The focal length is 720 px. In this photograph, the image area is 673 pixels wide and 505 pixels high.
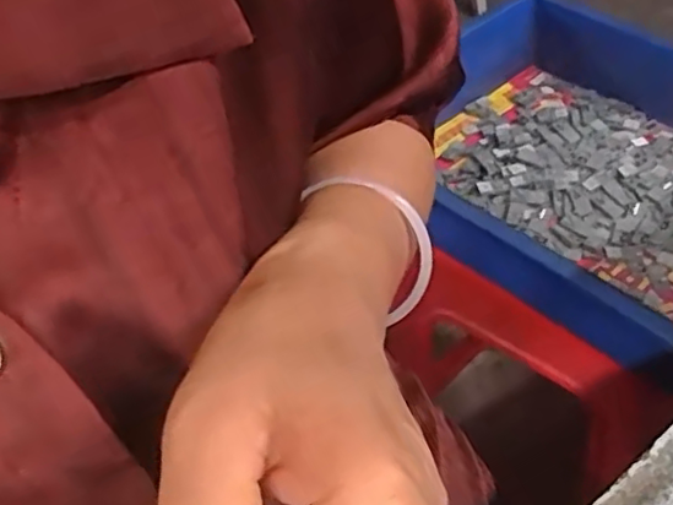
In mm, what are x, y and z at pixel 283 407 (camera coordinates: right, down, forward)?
(-12, 37, 171)

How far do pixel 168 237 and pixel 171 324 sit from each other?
27mm

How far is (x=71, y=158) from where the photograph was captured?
23.1 cm

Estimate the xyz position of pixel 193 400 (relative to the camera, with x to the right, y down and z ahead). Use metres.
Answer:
(-0.032, 0.036, 0.176)

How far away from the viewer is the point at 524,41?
2.386ft

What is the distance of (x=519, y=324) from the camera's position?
563mm

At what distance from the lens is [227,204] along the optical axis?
23.2 cm

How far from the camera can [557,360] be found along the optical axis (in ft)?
1.785

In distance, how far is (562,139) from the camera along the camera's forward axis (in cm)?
62.4

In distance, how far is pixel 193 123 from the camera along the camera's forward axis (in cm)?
22.6

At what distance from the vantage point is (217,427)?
17.0 cm

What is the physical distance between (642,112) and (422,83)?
39.6 cm

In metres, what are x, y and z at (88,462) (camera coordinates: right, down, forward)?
(-0.069, 0.062, 0.220)

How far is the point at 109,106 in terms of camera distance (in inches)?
8.93

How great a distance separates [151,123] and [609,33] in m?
0.538

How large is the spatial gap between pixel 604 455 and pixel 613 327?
0.454ft

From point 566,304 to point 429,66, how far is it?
0.649 ft

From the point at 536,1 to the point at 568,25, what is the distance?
0.038m
